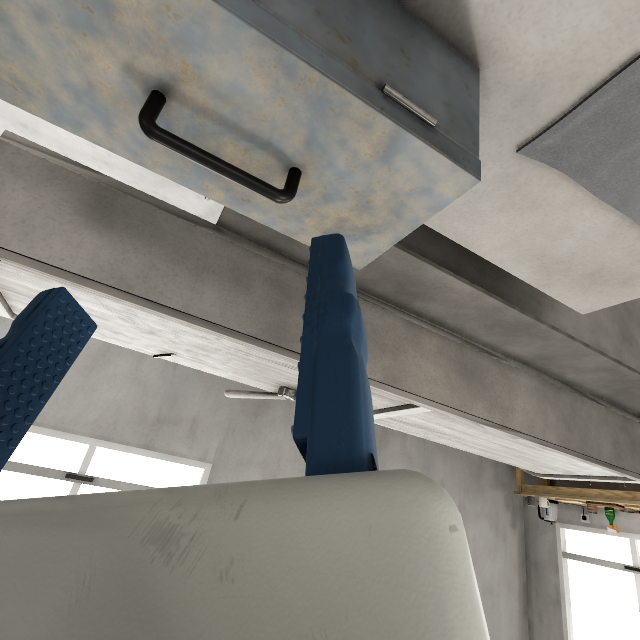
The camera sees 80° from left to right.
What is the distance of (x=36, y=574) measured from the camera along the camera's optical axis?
2.11 inches

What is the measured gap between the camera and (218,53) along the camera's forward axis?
10.18 inches

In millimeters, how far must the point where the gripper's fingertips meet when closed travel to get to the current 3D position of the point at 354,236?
283

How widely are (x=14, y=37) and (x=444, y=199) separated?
34.9 centimetres

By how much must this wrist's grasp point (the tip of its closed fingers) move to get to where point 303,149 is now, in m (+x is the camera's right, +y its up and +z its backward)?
(-0.013, 0.122, -0.182)

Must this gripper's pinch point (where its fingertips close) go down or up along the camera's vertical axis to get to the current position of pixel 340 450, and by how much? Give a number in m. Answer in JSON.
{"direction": "down", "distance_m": 0.043}

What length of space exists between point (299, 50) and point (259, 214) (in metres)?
0.17

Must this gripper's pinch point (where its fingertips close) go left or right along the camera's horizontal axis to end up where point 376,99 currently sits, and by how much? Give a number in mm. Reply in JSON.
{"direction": "right", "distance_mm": 42}

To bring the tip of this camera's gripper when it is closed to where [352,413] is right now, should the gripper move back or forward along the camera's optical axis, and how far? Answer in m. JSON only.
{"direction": "back", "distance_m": 0.063}

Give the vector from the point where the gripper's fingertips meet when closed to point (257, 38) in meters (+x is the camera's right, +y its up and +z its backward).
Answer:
(-0.039, 0.161, -0.110)

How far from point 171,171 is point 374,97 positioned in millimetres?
205

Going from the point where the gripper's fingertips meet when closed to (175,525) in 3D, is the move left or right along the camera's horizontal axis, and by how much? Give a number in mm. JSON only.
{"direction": "left", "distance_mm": 19}

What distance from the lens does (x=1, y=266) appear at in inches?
23.05

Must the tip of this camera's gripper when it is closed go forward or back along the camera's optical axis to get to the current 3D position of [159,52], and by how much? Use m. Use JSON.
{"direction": "forward", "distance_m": 0.130}

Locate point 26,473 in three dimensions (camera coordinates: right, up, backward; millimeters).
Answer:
(-2009, -1051, -2616)

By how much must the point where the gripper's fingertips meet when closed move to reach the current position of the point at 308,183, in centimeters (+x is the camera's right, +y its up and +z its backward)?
(-0.9, 10.5, -21.5)

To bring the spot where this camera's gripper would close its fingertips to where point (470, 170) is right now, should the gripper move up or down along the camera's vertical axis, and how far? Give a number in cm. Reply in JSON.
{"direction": "up", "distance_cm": 10.2}

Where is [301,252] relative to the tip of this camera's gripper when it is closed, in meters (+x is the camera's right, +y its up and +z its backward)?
(-0.034, 0.109, -0.592)

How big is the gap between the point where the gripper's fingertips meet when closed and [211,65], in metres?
0.22

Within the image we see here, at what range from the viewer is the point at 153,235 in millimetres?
635
